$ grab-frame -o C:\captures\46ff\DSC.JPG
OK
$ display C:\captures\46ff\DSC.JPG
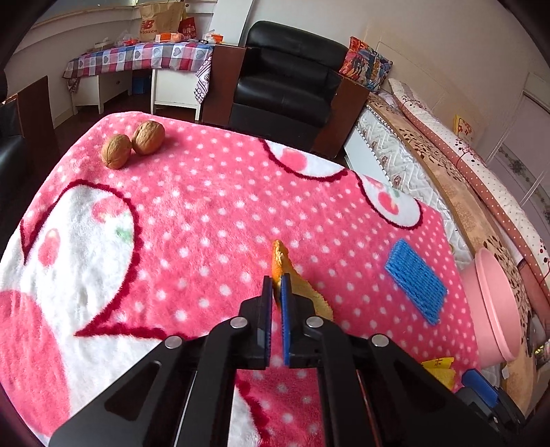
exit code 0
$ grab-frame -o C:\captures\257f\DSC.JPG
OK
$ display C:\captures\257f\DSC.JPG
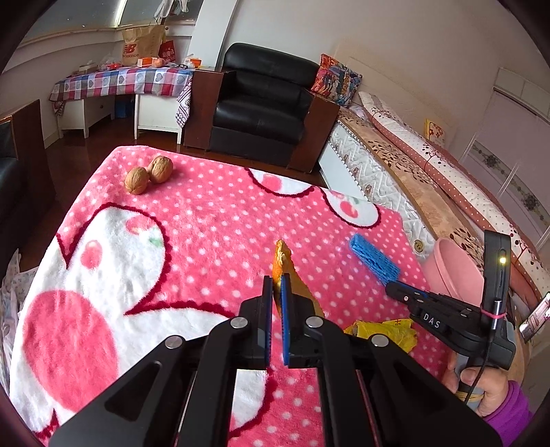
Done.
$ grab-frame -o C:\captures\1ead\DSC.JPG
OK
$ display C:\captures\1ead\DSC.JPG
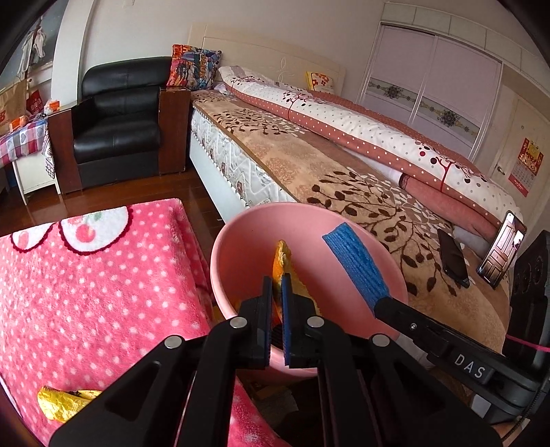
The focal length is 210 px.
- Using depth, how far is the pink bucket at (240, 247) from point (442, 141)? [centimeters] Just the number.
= 260.6
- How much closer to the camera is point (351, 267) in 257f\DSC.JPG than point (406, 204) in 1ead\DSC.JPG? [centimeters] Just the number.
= 16.8
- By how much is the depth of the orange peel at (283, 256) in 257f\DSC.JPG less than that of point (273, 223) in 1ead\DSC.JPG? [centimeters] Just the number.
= 16.7
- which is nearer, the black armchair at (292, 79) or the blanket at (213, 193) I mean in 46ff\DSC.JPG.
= blanket
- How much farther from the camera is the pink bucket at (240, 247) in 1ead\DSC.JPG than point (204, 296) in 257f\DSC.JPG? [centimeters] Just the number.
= 7.8
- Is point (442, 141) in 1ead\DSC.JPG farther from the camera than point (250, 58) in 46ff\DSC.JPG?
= yep
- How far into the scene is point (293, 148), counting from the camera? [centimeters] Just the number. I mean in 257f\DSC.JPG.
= 131.0
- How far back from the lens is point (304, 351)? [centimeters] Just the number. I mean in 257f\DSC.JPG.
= 6.8
